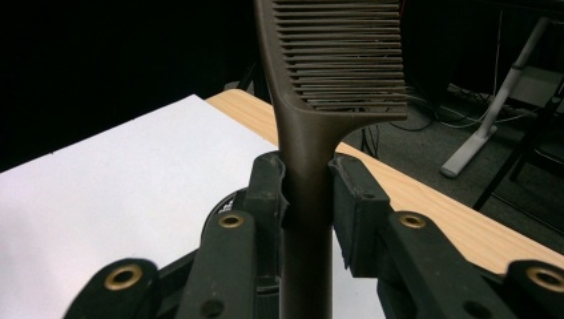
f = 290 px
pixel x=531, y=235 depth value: 40 in.
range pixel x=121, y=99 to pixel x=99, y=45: 6 in.
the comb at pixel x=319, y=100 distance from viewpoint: 3 in.
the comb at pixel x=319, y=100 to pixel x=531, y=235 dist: 51 in.
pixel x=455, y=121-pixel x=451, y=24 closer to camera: Pixel x=451, y=24.
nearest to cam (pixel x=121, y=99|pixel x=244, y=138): Pixel x=244, y=138.
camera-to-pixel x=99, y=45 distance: 29 in.
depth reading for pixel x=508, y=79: 47 in.
